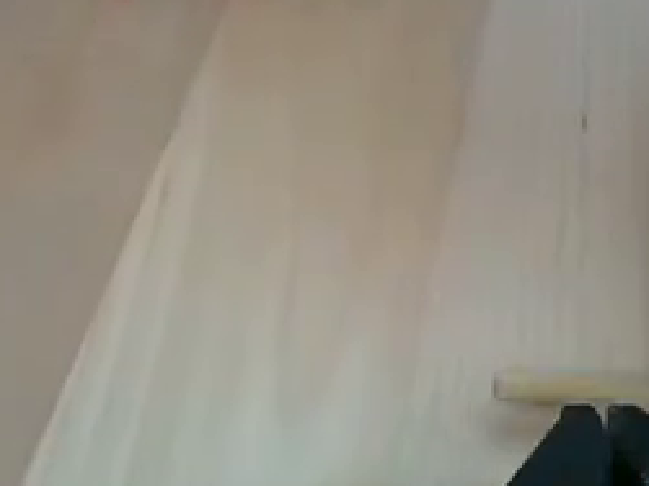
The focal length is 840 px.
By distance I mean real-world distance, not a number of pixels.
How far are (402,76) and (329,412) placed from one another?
6.6cm

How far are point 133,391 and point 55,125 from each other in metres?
0.050

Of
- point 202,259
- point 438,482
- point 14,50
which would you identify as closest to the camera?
point 438,482

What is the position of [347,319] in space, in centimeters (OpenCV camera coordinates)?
(0.4, 1.2, 13.1)

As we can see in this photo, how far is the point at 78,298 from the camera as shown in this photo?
13.5 cm

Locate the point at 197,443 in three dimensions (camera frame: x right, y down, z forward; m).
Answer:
(-0.017, 0.028, 0.122)

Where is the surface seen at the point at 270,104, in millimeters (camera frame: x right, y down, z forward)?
(-9, -24, 154)

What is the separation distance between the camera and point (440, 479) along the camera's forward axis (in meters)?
0.117

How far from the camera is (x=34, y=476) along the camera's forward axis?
0.396ft

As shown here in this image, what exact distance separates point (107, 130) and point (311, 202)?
36mm

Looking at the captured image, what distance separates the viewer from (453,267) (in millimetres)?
136

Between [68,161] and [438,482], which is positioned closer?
[438,482]

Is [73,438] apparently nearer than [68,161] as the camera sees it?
Yes

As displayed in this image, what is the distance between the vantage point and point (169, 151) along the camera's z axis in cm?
14.9

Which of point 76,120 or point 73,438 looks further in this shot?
point 76,120

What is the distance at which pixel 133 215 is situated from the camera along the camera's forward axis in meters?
0.142

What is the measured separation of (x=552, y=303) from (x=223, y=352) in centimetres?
5.1

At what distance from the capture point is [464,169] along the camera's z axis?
0.479 ft

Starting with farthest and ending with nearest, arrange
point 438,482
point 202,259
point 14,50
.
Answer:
point 14,50 → point 202,259 → point 438,482

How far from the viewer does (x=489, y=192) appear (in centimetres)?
14.3

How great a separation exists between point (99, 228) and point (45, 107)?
0.087ft

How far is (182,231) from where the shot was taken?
0.141 metres
